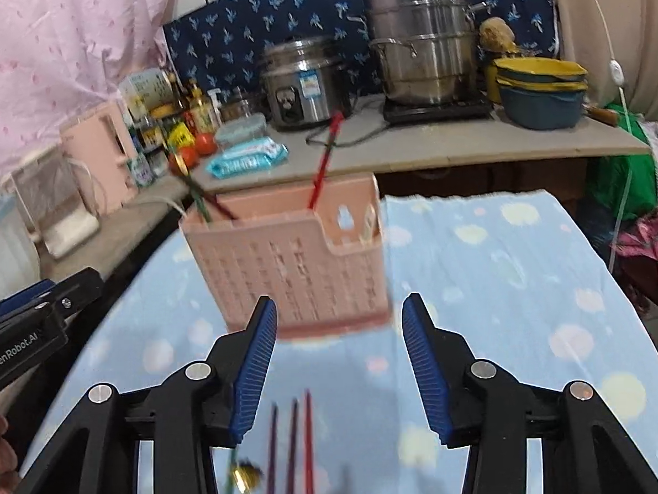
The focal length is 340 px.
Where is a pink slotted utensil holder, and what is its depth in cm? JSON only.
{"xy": [293, 269], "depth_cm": 30.6}
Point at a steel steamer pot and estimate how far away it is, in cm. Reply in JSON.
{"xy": [425, 42], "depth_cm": 70.1}
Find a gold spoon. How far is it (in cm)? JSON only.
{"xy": [246, 479], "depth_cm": 20.9}
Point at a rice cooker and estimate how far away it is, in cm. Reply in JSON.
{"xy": [304, 87], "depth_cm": 88.3}
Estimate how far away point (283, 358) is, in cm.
32.5
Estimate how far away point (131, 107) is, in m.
1.017
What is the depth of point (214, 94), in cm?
116.2
